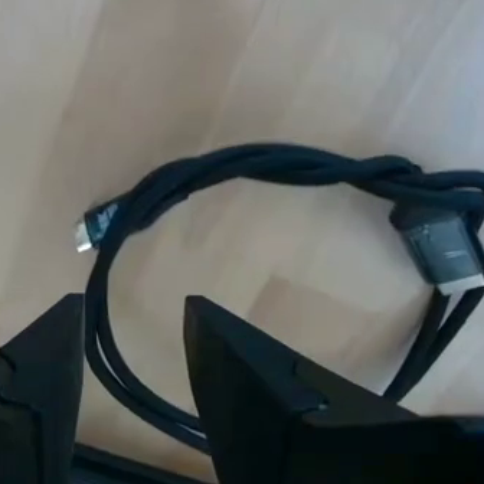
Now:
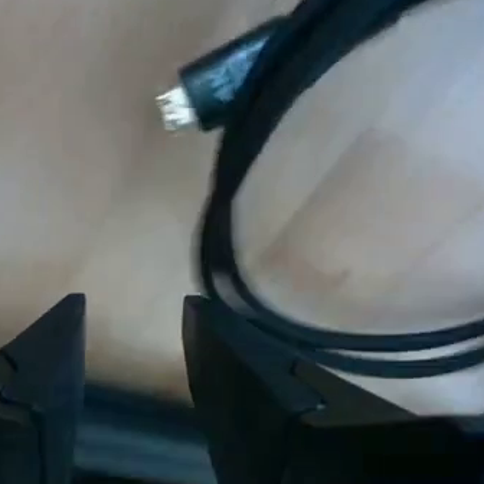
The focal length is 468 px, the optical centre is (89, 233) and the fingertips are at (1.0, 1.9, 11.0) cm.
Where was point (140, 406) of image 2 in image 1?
[147, 479]
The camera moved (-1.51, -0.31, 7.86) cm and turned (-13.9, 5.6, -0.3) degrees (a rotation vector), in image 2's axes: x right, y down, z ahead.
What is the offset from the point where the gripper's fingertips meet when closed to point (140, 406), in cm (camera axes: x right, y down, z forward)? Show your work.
Match in image 1: (147, 479)
Lens distortion: small
With the camera's turn undone = (147, 479) rotated by (13.9, -5.6, 0.3) degrees = (97, 347)
Shift in y = 347 - 406 = -59 px
Pixels from centre = 347 - 233 = 114 px
Depth = (focal length × move down - pixels from centre × move ahead) / shift = (468 × (-0.31) - 114 × 7.86) / (-59) = (-145.08 - 896.04) / (-59) = -1041.12 / (-59) = 17.6 cm
Right of the camera = (x - centre x) × depth / focal length = (140 - 89) × 17.6 / 468 = 1.9 cm
Down from the camera = (y - centre y) × depth / focal length = (406 - 233) × 17.6 / 468 = 6.5 cm
Offset = (right, down, depth) - fingertips = (1.9, 6.5, 17.6) - (1.0, 1.9, 11.0) = (0.9, 4.6, 6.6) cm
If I closed now, would that point be between the fingertips? no
